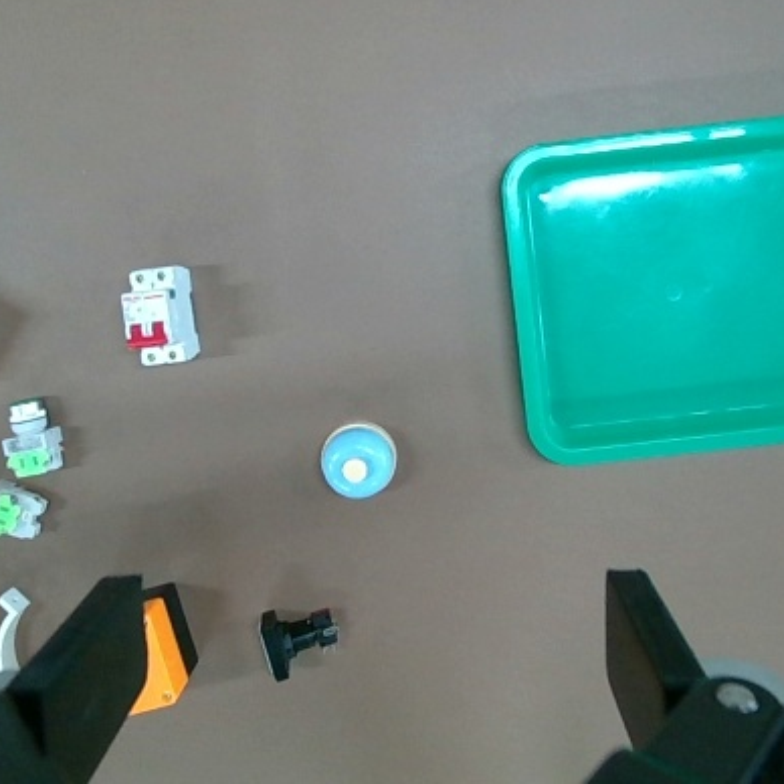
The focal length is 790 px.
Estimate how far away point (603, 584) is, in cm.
68.0
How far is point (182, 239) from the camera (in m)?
0.67
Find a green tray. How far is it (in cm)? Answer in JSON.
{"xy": [720, 277], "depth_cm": 65.8}
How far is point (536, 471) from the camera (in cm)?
67.5
